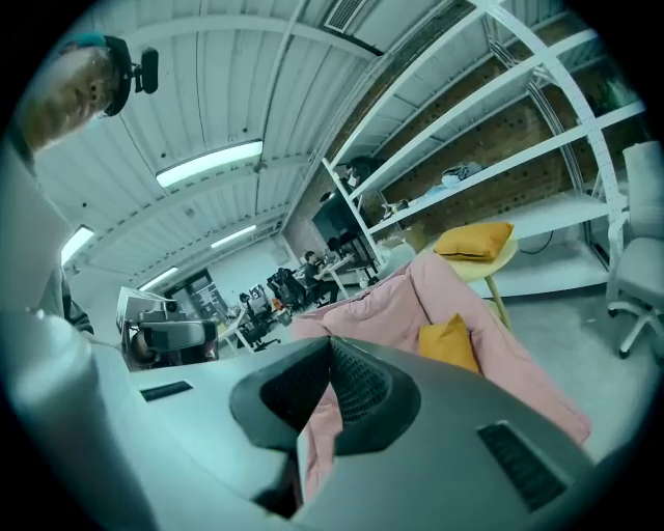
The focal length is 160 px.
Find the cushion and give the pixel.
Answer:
(449, 343)

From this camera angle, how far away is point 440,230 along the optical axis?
5.335 feet

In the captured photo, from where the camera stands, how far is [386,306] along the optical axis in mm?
532

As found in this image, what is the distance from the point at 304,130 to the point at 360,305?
109.01 inches

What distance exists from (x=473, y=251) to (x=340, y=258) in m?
2.518

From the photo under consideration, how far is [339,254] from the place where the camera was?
2993 millimetres

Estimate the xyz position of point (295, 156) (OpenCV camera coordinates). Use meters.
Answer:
(-0.699, -2.024, 2.592)

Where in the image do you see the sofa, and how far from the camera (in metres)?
(468, 302), 0.378 metres

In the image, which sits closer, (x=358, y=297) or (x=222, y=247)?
(x=358, y=297)

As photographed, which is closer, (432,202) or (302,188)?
(432,202)

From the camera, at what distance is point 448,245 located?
2.091ft

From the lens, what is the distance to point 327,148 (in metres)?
2.275

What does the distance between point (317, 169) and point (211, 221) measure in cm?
260.9

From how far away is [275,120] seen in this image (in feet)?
5.247

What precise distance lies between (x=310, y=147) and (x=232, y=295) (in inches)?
190.28

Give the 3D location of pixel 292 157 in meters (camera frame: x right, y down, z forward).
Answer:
(-0.753, -1.990, 2.572)

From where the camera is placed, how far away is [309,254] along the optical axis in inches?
117.36

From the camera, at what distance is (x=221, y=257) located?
4628 millimetres

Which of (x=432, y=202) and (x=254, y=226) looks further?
(x=254, y=226)
